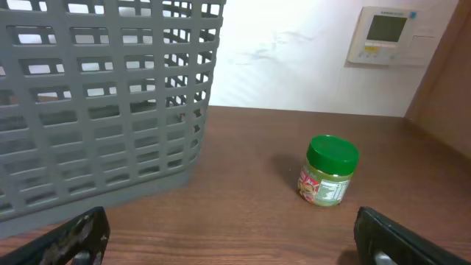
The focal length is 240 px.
State the lateral offset of the green-lidded jar at pixel (333,155) with respect to the gripper tips. Reply in plain English.
=> Around 0.128 metres to the right.
If the end effector travels 0.5 metres straight along where it's pointed, does it stop short of the green-lidded jar at pixel (333,155)? (yes/no)
=> no
